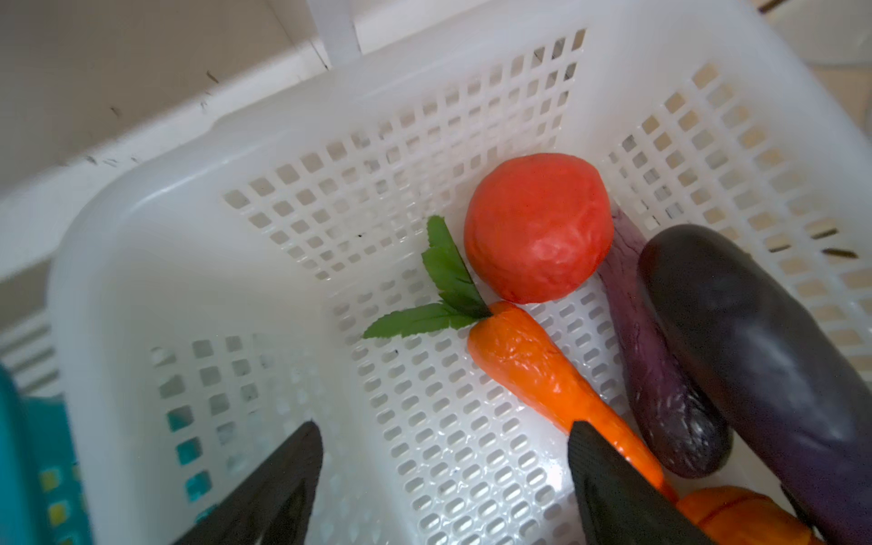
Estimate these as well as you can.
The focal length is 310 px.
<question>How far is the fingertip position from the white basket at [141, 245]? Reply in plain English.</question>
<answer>The gap from the gripper tips to the white basket at [141, 245] is around 4.6 in.</answer>
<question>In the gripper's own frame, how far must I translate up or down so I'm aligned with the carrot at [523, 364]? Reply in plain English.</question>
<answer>The up/down offset of the carrot at [523, 364] from the tool axis, in the gripper's frame, is 0.9 in down.</answer>
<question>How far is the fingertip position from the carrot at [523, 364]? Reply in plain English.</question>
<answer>The gap from the gripper tips to the carrot at [523, 364] is around 2.8 in.</answer>
